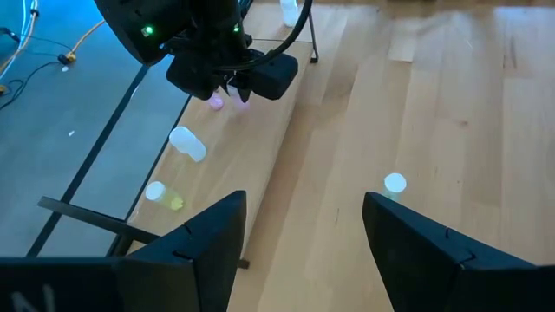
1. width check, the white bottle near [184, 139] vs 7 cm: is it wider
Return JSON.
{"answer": false}
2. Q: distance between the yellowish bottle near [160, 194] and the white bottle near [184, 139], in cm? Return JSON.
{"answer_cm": 8.5}
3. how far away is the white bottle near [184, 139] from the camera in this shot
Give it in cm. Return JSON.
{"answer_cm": 41.0}
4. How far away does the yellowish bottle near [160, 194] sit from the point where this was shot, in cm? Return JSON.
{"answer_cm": 37.5}
